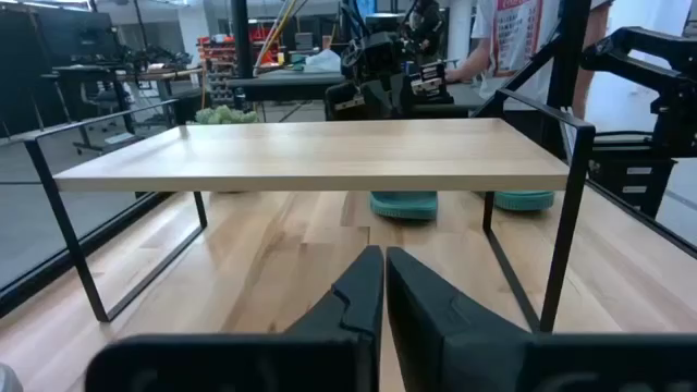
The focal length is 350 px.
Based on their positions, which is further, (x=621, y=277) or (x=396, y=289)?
(x=621, y=277)

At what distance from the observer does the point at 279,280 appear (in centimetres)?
38.2

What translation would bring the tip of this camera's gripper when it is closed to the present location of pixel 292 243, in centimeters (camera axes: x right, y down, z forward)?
(-8.6, 3.7, 34.2)

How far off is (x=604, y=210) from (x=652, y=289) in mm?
176

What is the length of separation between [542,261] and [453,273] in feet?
0.348

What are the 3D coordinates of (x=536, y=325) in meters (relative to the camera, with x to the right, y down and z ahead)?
(0.162, 0.110, 0.307)

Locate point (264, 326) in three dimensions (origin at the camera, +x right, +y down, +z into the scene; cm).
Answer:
(-8.0, 11.6, 32.3)

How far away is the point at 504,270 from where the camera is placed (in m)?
0.386

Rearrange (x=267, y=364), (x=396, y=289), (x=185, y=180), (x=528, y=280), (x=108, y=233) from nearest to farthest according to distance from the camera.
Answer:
1. (x=267, y=364)
2. (x=396, y=289)
3. (x=185, y=180)
4. (x=528, y=280)
5. (x=108, y=233)

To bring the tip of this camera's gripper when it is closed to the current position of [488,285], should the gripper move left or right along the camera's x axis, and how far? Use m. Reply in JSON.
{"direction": "right", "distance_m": 0.131}

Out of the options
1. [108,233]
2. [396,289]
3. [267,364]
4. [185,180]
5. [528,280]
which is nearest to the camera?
[267,364]

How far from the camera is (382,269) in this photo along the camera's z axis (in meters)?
0.087

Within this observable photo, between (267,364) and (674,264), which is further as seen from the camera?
(674,264)

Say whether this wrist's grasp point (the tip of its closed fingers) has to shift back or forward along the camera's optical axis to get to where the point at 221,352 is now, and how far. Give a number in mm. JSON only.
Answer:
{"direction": "back", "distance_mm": 75}

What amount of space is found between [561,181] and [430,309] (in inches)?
9.23

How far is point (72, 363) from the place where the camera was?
297 millimetres

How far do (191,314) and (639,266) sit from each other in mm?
472

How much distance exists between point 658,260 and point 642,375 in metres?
0.470

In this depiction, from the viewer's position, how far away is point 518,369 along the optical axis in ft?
0.121

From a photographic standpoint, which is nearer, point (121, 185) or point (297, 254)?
point (121, 185)

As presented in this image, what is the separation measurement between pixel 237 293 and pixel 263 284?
0.089 feet

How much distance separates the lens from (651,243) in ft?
1.365

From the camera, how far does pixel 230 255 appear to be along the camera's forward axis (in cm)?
43.4

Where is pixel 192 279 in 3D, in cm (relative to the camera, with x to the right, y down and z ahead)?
(-17.7, 8.9, 39.0)

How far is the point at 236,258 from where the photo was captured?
428 millimetres

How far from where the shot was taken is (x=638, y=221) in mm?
466

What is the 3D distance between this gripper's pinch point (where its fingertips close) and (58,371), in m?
0.334
